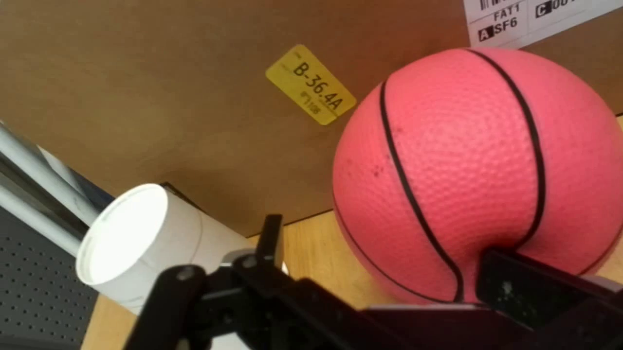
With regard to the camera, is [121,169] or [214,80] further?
[121,169]

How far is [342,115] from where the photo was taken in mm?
203

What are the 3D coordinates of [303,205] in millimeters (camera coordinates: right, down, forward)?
(-7, 21, 258)

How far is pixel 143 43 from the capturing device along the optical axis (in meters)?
0.17

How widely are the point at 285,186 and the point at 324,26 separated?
0.11 metres

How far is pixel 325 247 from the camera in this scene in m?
0.25

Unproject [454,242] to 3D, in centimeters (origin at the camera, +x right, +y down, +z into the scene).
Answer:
(5.0, 2.3, 12.5)

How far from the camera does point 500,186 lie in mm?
117

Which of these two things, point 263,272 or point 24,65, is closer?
point 263,272

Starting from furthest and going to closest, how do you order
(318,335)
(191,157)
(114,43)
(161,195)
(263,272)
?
1. (191,157)
2. (161,195)
3. (114,43)
4. (263,272)
5. (318,335)

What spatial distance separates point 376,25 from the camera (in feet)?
0.54

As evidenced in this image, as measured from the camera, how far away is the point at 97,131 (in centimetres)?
20.3

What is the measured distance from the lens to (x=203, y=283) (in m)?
0.10

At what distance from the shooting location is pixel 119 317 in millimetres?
307

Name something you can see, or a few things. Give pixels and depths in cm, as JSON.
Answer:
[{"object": "ball", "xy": [462, 170], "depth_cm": 11.9}]

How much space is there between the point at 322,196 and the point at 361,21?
0.12m

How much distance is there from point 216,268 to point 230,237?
0.02 meters

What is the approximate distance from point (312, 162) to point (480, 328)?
15.5 cm
